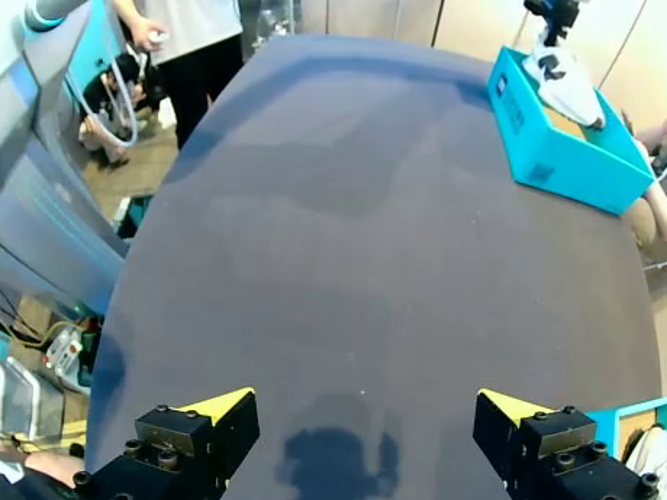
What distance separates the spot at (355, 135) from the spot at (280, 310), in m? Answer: roughly 0.346 m
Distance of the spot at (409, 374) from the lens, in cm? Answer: roughly 33.1 cm
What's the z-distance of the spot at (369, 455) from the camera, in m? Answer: roughly 0.285 m
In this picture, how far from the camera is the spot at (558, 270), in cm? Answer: roughly 39.2 cm
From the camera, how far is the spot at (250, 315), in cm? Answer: roughly 37.4 cm
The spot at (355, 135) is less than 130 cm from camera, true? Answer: yes
